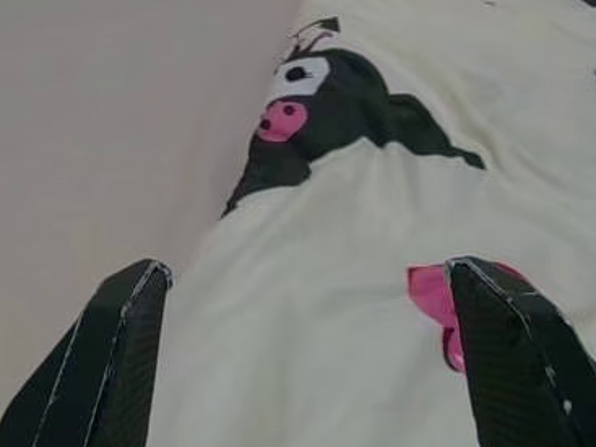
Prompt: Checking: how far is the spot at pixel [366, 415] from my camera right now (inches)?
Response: 11.8

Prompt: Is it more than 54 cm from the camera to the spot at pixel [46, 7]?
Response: Yes.

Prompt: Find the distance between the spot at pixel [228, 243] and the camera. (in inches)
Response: 14.9

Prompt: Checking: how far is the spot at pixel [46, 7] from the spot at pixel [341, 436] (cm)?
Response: 66.7

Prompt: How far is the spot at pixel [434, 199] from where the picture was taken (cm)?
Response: 41.5

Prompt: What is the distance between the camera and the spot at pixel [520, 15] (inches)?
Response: 24.6

